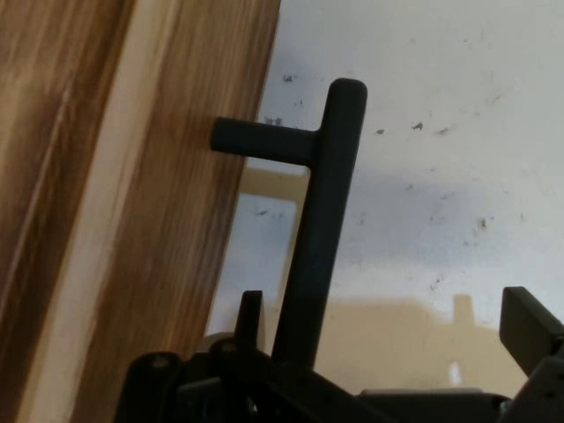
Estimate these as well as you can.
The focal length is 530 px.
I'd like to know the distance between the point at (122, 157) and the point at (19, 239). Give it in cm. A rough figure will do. approximately 3 centimetres
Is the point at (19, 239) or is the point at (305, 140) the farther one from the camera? the point at (305, 140)
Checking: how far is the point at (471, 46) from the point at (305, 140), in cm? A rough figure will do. approximately 12 centimetres
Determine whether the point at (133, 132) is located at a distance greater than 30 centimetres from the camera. no
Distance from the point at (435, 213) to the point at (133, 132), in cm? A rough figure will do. approximately 16 centimetres
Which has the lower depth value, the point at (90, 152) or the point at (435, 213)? the point at (90, 152)
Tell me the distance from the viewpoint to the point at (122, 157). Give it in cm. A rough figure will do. approximately 15 centimetres
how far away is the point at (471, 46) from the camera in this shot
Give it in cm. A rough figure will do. approximately 27 centimetres
